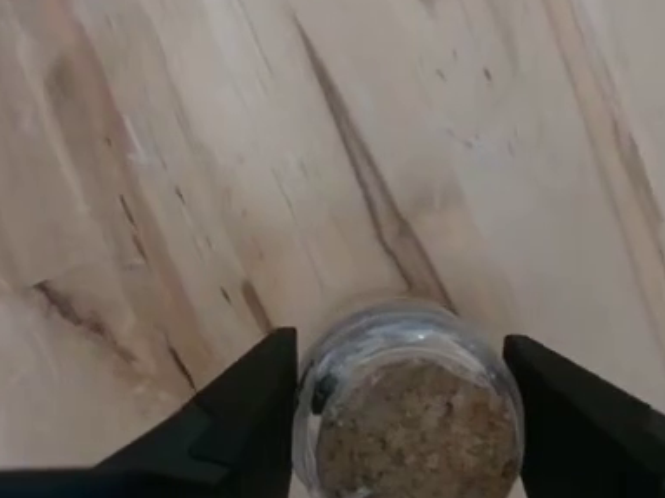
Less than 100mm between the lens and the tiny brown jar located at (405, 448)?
yes
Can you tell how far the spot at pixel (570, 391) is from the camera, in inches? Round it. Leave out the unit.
3
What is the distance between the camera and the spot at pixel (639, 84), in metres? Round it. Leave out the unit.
0.14
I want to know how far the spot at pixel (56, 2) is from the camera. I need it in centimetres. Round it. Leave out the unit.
14
